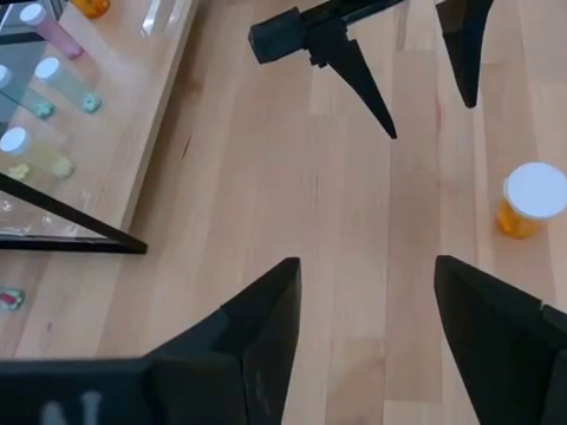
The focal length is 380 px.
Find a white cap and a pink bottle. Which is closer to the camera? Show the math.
White cap: pixel (536, 184), depth: about 29.1 cm
Pink bottle: pixel (70, 46), depth: about 46.9 cm
Depths: 29.1 < 46.9
Answer: white cap
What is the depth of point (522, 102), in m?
0.39
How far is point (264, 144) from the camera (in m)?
0.43
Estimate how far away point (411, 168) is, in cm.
38.8
